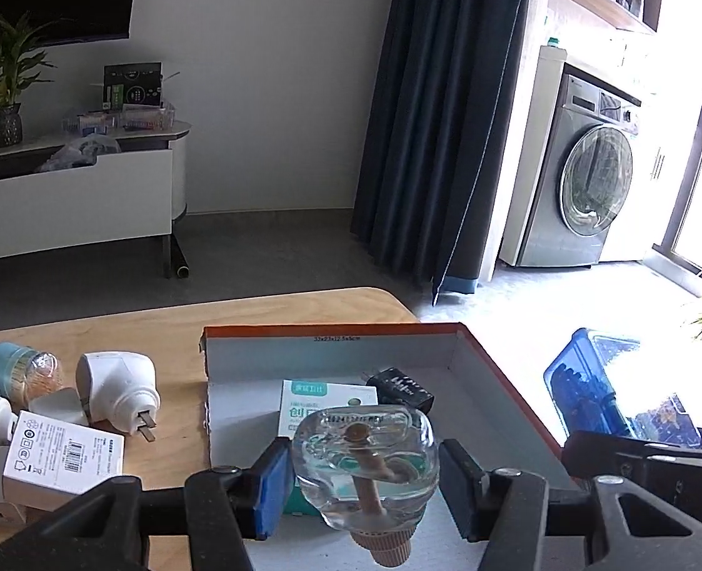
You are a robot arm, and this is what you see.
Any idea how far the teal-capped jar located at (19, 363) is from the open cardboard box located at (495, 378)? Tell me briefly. 36.4 centimetres
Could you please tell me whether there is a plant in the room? Yes, there is.
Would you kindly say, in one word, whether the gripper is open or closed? Open
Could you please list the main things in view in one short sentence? There is a wooden table with an open box, a clear bottle of liquid, small cartons and a white plug-in device, with a washing machine, a dark curtain and a white cabinet behind.
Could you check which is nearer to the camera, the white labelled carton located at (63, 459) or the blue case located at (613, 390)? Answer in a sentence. The closer one is the blue case.
